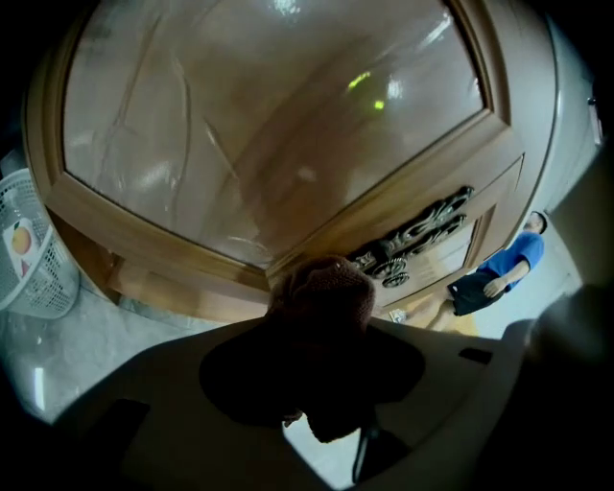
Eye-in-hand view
### which of the surface at x=390, y=326 and the surface at x=182, y=322 does the camera see from farther away
surface at x=182, y=322

### Tell me the distance from the viewpoint to the surface at x=416, y=339. In millimetres, please. Leave out the unit.
53

### What distance separates the surface at x=416, y=339 from the surface at x=182, y=322 (millimetres)? Leave out the unit.
517

